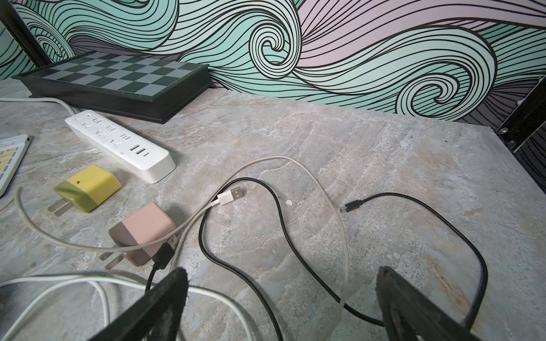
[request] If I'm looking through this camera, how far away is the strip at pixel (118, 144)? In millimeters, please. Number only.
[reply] 273
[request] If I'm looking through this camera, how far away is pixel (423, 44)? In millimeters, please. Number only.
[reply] 344
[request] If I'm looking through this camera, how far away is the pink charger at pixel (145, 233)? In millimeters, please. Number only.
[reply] 185
